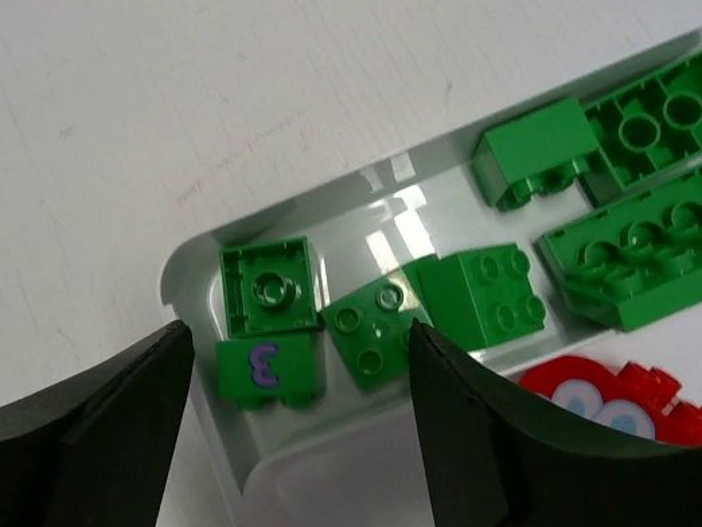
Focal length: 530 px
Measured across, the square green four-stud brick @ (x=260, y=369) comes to 2.0 centimetres.
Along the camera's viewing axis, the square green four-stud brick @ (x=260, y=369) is 17.3 centimetres out.
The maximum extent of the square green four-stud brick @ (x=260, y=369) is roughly 3.3 centimetres.
